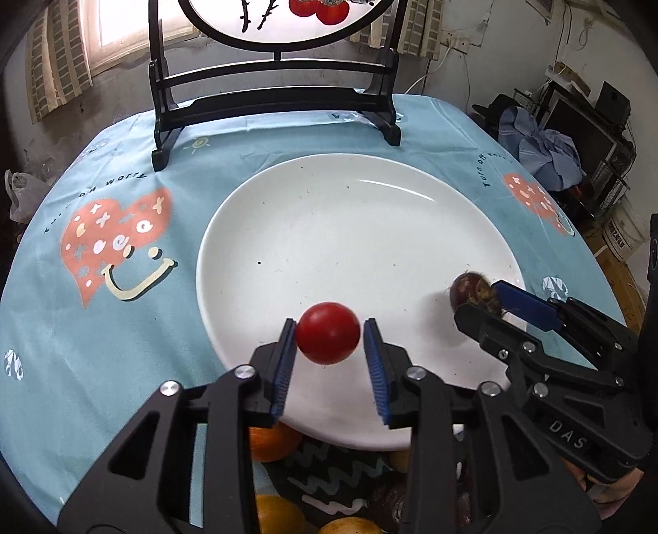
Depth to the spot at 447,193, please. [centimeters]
23.7

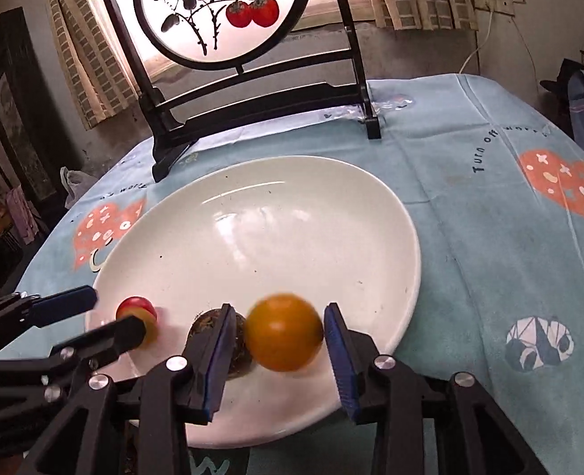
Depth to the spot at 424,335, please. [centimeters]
13.7

